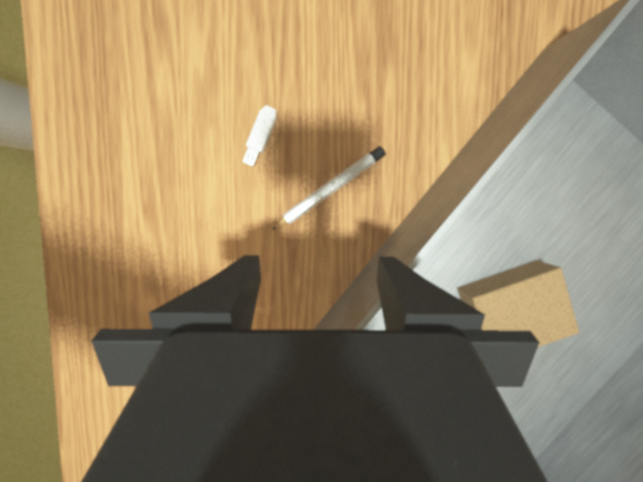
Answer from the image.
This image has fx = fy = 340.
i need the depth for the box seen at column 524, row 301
0.249 meters
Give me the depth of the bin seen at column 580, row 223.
0.272 meters
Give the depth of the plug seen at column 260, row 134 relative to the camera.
0.255 meters
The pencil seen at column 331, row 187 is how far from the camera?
0.263 meters
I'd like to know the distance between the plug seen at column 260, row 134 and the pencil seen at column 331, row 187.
0.066 meters
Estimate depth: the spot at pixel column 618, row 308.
0.281 meters
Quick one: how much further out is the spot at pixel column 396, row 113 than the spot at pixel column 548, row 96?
0.080 meters
